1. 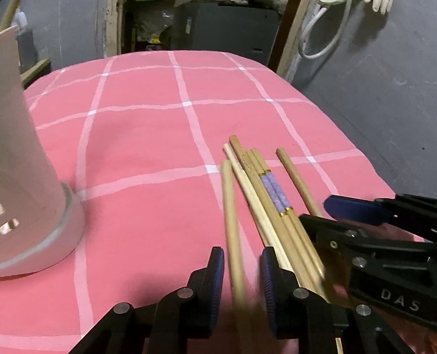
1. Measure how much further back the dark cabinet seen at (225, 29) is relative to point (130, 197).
30.1 inches.
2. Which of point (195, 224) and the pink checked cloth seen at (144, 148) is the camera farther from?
The pink checked cloth seen at (144, 148).
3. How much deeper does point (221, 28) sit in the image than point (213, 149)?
28.0 inches.
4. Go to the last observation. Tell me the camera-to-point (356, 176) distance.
7.5 inches.
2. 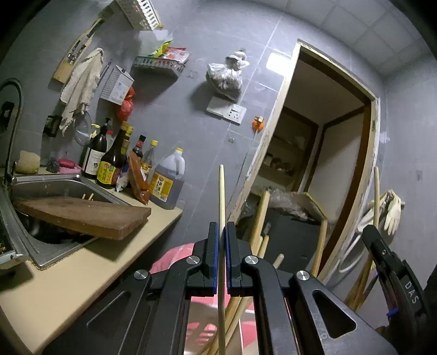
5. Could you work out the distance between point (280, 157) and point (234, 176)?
59.0 inches.
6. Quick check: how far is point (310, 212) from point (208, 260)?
53.4 inches.
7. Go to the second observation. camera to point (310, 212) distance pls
47.2 inches.
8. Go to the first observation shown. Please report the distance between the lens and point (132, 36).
46.8 inches.
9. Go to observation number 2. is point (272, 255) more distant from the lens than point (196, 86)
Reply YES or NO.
YES.
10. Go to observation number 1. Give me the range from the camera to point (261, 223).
5.3 inches.
